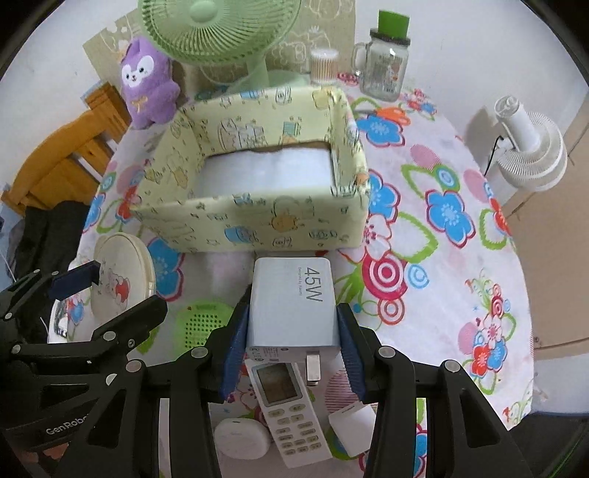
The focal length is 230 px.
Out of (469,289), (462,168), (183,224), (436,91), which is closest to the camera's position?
(183,224)

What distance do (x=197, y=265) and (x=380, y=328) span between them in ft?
0.671

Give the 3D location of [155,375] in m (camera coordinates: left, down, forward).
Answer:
(0.051, 0.046, 0.063)

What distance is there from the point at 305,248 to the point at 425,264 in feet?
0.441

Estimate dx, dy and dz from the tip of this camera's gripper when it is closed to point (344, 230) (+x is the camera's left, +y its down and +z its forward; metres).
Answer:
(-0.041, -0.054, 0.050)

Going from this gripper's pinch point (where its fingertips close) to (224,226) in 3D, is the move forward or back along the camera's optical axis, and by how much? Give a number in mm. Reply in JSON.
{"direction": "forward", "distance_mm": 47}

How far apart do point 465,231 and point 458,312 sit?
0.352 feet

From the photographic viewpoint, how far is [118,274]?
120 millimetres

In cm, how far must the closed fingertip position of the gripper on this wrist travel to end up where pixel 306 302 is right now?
2.1

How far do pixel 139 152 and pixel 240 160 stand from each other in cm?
24.9

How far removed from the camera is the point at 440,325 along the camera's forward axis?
193mm

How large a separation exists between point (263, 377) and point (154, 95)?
503 millimetres

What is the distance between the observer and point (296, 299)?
114mm

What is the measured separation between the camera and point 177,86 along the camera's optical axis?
1.070 ft

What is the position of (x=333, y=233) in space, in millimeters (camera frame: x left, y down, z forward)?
(-34, -15, 185)

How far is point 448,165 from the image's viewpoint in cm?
27.0

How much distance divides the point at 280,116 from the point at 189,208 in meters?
0.159

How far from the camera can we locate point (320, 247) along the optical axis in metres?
0.214

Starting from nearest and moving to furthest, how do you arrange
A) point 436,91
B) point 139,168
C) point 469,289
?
point 469,289 < point 139,168 < point 436,91

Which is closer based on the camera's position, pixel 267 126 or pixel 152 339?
pixel 152 339

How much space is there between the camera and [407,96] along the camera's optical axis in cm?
34.7

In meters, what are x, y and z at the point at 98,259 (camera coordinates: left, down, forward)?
(0.151, 0.006, 0.127)

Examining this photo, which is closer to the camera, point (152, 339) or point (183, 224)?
point (183, 224)

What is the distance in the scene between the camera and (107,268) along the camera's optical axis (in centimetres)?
12.3

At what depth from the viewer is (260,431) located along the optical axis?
15.6cm

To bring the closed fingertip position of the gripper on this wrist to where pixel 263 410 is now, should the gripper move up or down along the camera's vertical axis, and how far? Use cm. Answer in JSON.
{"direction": "down", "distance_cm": 10.3}

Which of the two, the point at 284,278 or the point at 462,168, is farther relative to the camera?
the point at 462,168
